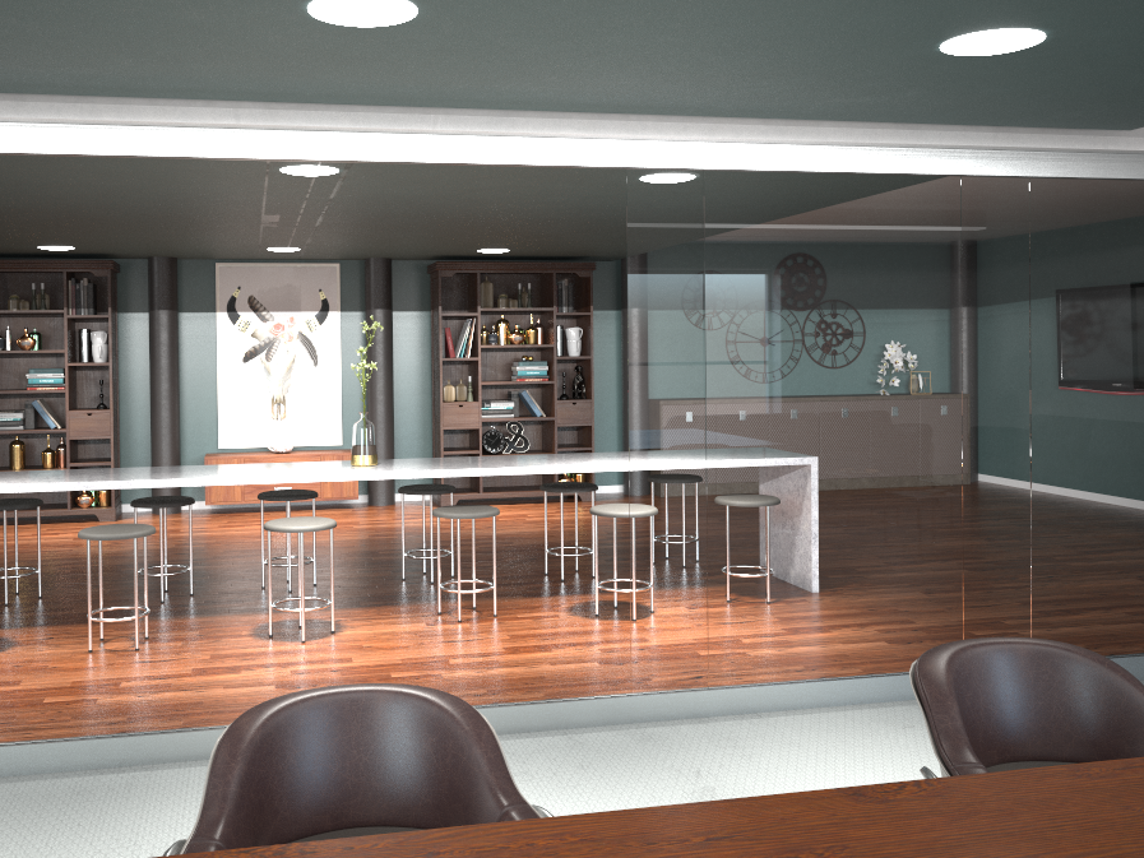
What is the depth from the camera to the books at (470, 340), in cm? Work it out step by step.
Opposite edges: (472, 317), (470, 357)
True size across the line of sight: about 32.5 cm
Apparent size = sqrt((472 - 470)^2 + (357 - 317)^2) = 40 px
Focal length: about 1130 px
Depth = focal length * true size / apparent size = 1130 * 32.5 / 40 = 918.1 cm
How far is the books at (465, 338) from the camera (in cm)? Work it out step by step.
Opposite edges: (469, 318), (462, 358)
True size across the line of sight: about 33.4 cm
Apparent size = sqrt((469 - 462)^2 + (358 - 318)^2) = 41 px
Depth = focal length * true size / apparent size = 1130 * 33.4 / 41 = 920.5 cm
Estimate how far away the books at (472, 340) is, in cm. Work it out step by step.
Opposite edges: (472, 318), (471, 357)
True size across the line of sight: about 32.2 cm
Apparent size = sqrt((472 - 471)^2 + (357 - 318)^2) = 39 px
Depth = focal length * true size / apparent size = 1130 * 32.2 / 39 = 933.0 cm
